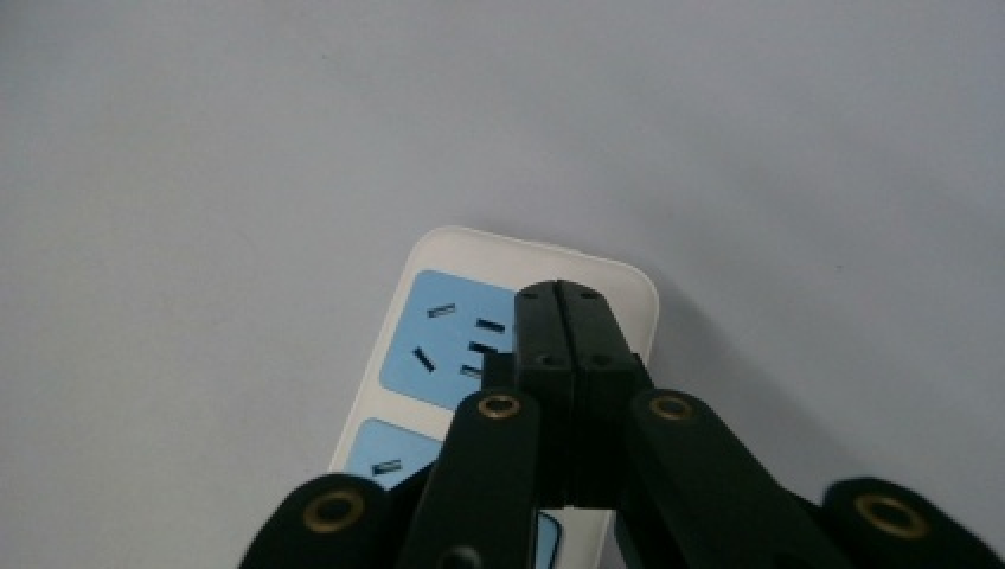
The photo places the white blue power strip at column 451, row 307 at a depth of 13.8cm.
